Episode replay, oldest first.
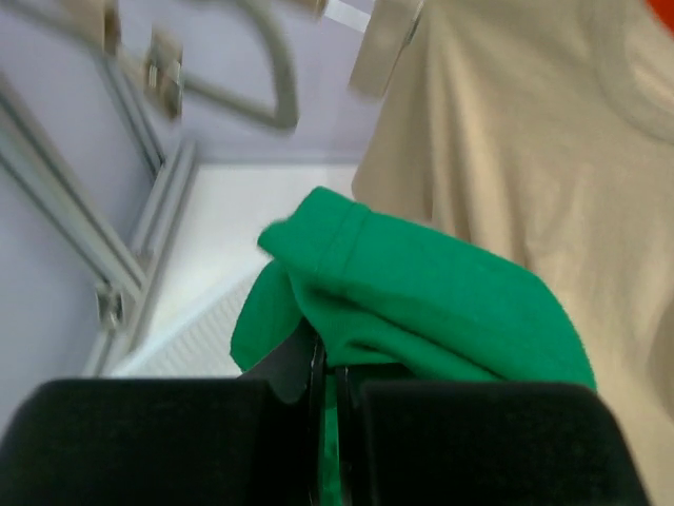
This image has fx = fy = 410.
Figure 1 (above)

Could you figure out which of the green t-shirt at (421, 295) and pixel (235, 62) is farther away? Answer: Pixel (235, 62), I'd say.
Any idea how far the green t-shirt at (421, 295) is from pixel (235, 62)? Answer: 63.0 centimetres
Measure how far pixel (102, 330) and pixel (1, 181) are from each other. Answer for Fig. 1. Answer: Around 19.6 centimetres.
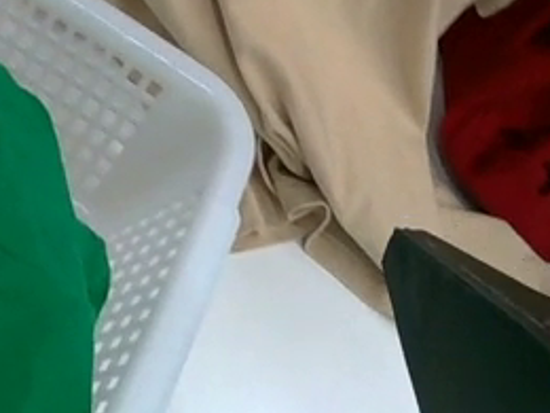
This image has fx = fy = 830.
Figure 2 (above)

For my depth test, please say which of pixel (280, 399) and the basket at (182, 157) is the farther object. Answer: The more distant is pixel (280, 399).
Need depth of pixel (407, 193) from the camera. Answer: Approximately 49.6 centimetres.
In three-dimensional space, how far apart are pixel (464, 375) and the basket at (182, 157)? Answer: It comes to 27.3 centimetres.
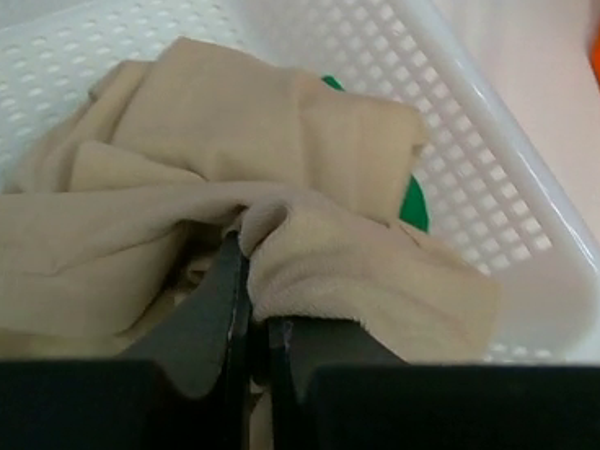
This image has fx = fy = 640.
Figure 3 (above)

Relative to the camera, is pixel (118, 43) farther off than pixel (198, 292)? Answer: Yes.
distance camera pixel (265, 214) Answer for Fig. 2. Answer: 48.3 centimetres from the camera.
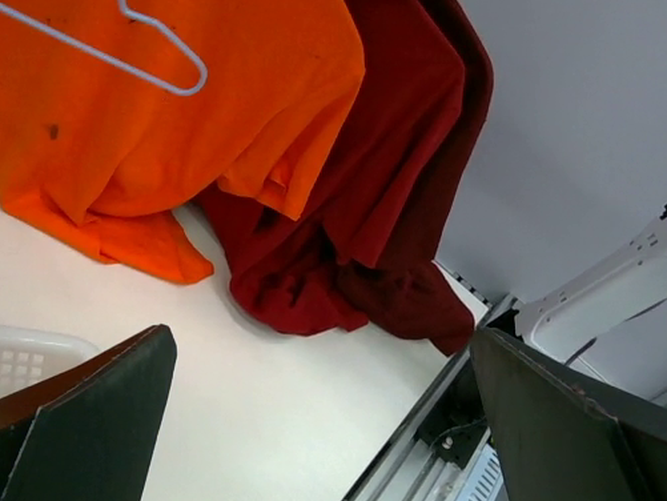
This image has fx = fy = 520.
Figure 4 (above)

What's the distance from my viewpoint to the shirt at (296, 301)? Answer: 63.0 centimetres or so.
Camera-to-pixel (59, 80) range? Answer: Looks like 51.2 centimetres.
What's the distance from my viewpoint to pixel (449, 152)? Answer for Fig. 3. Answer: About 34.8 centimetres.
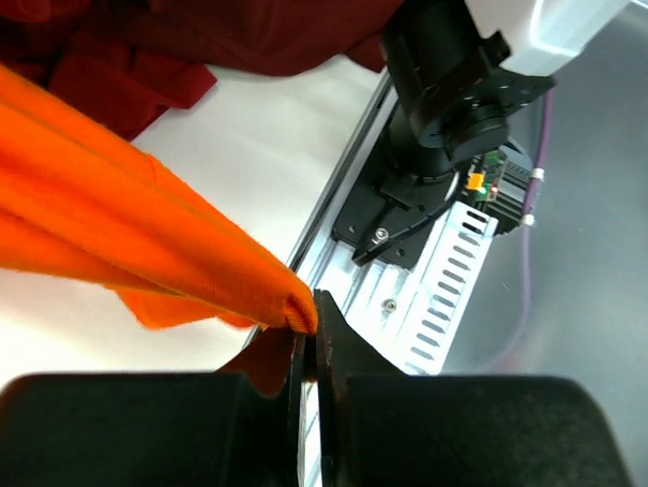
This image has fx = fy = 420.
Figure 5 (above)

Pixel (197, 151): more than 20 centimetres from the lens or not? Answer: Yes.
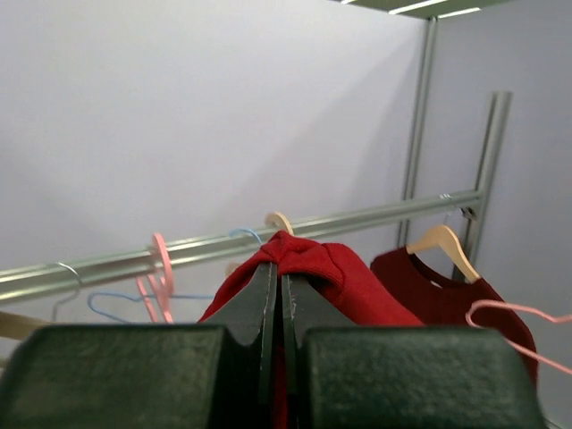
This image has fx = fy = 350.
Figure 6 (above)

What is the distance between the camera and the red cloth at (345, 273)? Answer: I'd estimate 11.5 centimetres.
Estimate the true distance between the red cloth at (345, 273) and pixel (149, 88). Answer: Approximately 67.3 centimetres.
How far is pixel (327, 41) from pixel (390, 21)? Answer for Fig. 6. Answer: Around 21.1 centimetres, point to point.
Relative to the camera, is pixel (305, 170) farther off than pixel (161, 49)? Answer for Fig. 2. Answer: Yes.
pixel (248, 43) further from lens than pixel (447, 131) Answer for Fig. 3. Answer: Yes.
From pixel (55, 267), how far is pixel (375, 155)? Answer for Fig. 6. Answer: About 84.6 centimetres, straight-line.
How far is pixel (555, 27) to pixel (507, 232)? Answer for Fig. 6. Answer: About 44.9 centimetres.
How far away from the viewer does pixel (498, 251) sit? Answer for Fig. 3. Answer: I'd estimate 34.9 centimetres.
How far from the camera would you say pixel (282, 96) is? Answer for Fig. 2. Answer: Roughly 44.4 centimetres.
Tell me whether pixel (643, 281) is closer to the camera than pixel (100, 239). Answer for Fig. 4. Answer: Yes.
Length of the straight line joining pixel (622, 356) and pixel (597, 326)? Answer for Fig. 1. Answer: Around 4.3 centimetres.
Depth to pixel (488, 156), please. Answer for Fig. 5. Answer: 36.0 centimetres or so.
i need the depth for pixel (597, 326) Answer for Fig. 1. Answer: Roughly 39.7 centimetres.
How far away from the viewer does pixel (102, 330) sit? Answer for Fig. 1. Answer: About 48.0 centimetres from the camera.
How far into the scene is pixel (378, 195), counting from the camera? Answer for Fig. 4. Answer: About 55.5 centimetres from the camera.
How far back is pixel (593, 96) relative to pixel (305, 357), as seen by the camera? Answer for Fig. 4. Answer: Roughly 11.5 centimetres farther from the camera.
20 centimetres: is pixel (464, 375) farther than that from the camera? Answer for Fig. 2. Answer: No.
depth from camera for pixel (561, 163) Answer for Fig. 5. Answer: It's roughly 37.0 centimetres from the lens.
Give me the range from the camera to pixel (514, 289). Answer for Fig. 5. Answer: I'd estimate 33.5 centimetres.
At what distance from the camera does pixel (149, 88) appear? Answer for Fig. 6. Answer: 66.5 centimetres from the camera.
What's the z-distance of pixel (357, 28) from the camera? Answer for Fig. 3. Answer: Around 35.4 centimetres.
